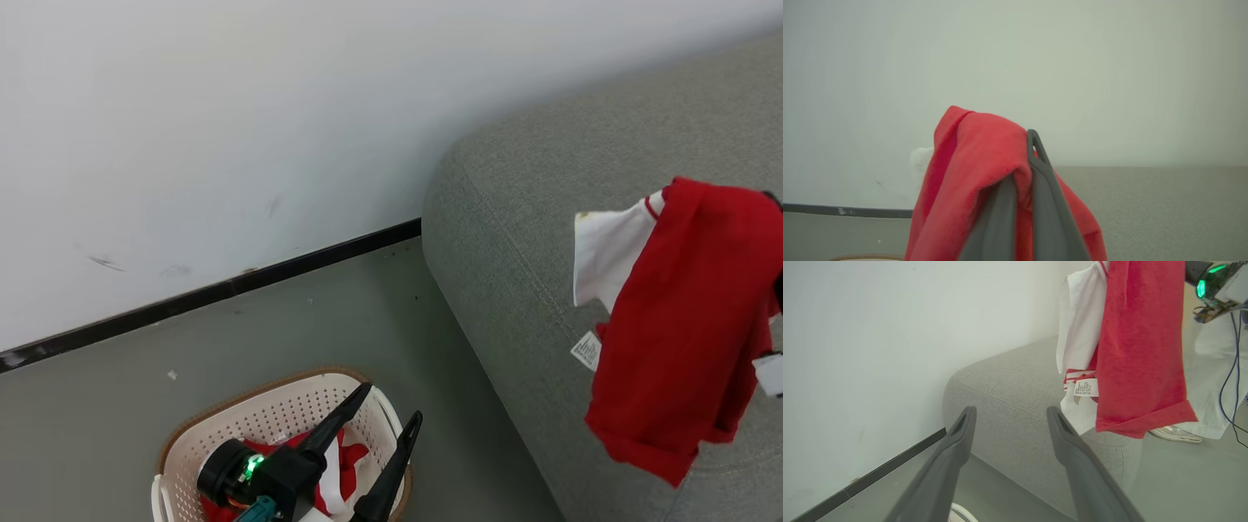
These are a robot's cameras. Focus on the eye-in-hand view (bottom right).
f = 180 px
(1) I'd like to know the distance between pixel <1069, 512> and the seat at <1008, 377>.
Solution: 14.0 in
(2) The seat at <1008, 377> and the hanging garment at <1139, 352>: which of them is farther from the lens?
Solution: the seat
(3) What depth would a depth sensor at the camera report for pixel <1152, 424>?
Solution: 8.4 in
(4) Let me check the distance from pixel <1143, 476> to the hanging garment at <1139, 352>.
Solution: 25.3 in
